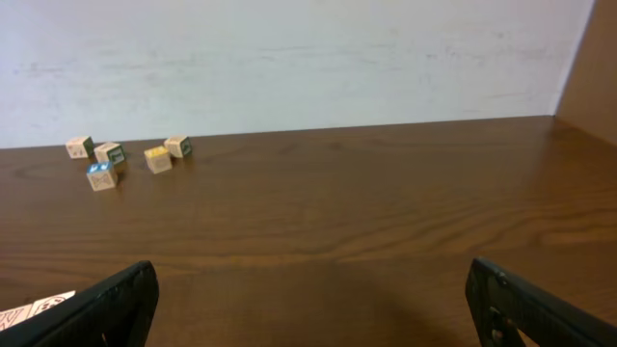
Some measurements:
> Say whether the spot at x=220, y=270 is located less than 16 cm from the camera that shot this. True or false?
False.
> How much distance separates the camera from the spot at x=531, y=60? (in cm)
Around 57.6 cm.
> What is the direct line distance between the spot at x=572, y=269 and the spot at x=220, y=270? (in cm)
Around 34.7 cm.
